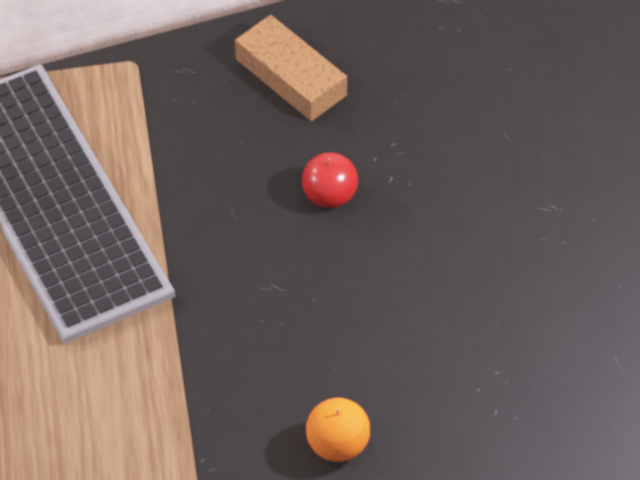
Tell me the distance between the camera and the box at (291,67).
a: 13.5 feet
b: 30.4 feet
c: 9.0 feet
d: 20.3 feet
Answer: c
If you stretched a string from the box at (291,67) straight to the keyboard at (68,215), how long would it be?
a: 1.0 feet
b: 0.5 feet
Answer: a
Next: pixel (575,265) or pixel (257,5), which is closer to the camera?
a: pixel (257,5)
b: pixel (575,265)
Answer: b
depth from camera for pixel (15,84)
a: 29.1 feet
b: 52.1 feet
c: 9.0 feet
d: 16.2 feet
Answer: c
